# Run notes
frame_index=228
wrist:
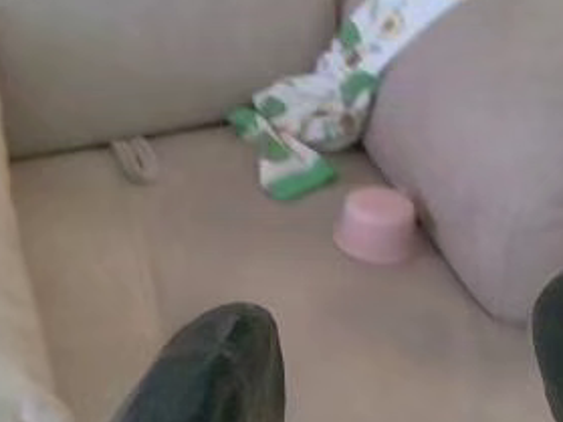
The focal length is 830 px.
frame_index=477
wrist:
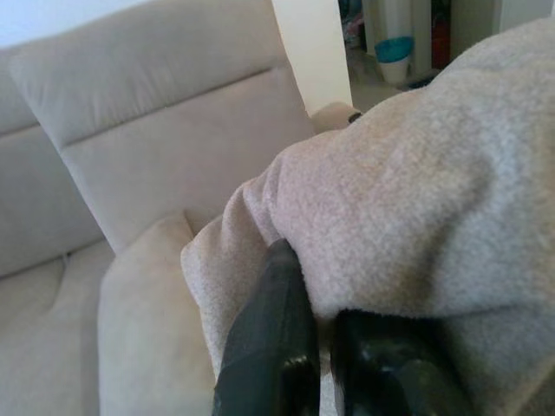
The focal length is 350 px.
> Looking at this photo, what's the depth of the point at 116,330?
644mm
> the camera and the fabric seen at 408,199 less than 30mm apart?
No
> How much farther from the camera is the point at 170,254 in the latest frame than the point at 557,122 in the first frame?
107mm
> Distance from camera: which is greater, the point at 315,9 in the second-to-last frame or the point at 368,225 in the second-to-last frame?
The point at 315,9 in the second-to-last frame
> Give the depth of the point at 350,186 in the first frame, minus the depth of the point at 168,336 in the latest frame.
273mm
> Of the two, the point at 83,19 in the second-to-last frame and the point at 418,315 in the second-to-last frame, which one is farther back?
The point at 83,19 in the second-to-last frame
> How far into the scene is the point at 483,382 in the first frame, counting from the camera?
615mm
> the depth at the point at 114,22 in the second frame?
761mm
